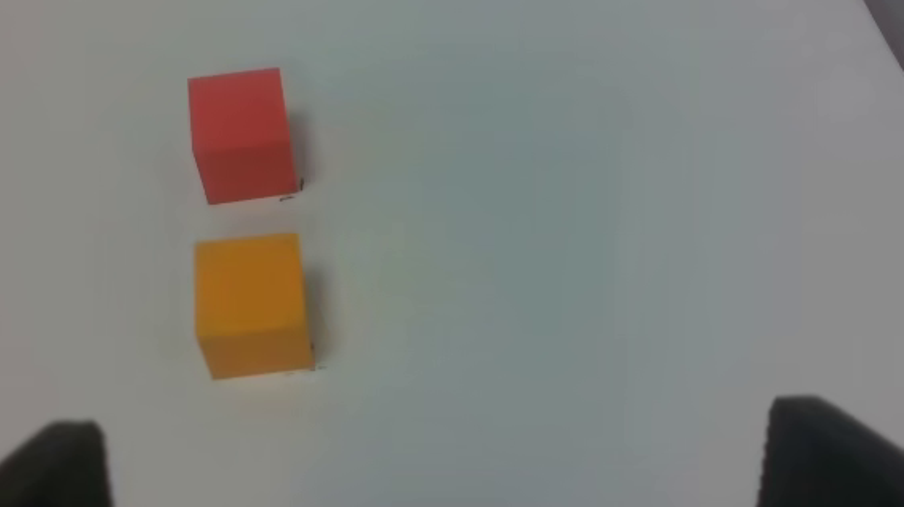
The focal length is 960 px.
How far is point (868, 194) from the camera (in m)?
0.42
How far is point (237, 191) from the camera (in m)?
0.42
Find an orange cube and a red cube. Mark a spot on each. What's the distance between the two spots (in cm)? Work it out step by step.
Orange cube: at (252, 303), depth ~ 35.4 cm
Red cube: at (237, 111), depth ~ 40.3 cm
Difference in the image plane ~ 7.7 cm
Depth difference = 40.3 - 35.4 = 4.9 cm
Straight-line distance = sqrt(difference in the image plane**2 + depth difference**2) = sqrt(7.7**2 + 4.9**2) = 9.1 cm
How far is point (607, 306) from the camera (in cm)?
39.3
